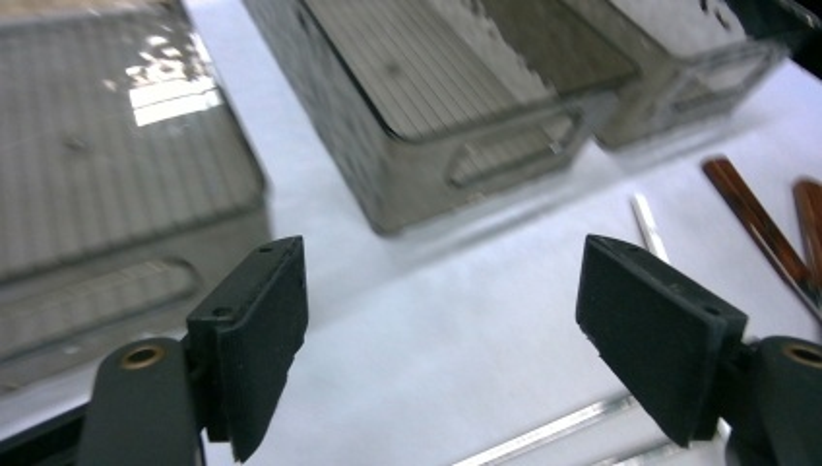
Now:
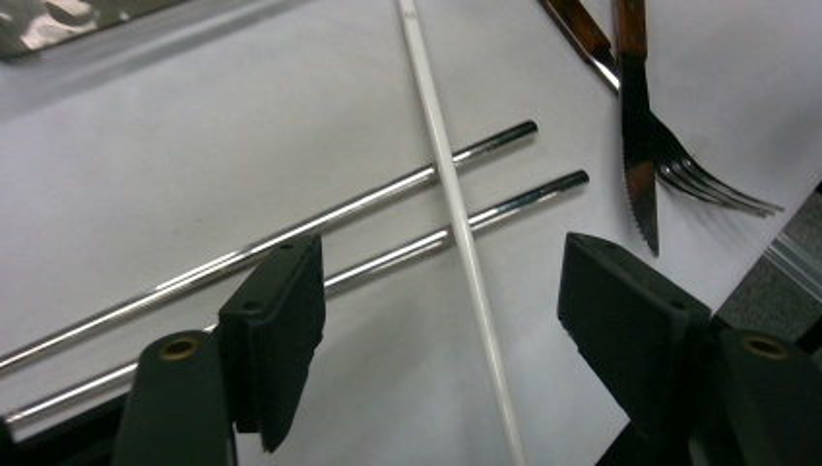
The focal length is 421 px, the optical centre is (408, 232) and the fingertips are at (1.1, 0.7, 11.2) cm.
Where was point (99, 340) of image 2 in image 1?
out of view
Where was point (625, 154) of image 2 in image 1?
out of view
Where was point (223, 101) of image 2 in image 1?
[526, 286]
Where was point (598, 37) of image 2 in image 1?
[799, 266]
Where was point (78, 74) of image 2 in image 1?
[426, 249]
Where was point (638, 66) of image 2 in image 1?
out of view
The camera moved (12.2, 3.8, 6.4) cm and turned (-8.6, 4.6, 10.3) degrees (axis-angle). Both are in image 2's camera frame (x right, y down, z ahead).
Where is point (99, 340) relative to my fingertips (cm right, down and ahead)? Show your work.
Match in image 1: out of view, so can't triangulate
Estimated depth ≈ 12.6 cm
Right of the camera ≈ -9.4 cm
Down from the camera ≈ 3.3 cm
Offset = (right, down, depth) - fingertips = (-9.4, 3.3, 12.6) - (1.1, 0.7, 11.2) = (-10.5, 2.6, 1.4) cm
Would closing now pinch that exact spot? no
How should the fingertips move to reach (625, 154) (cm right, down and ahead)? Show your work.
Match in image 1: out of view, so can't triangulate
Estimated depth ≈ 17.6 cm
Right of the camera = (x - centre x) · depth / focal length = (625 - 408) · 17.6 / 421 = 9.1 cm
Down from the camera = (y - centre y) · depth / focal length = (154 - 232) · 17.6 / 421 = -3.3 cm
Offset = (right, down, depth) - fingertips = (9.1, -3.3, 17.6) - (1.1, 0.7, 11.2) = (8.0, -4.0, 6.4) cm
Would closing now pinch that exact spot? no
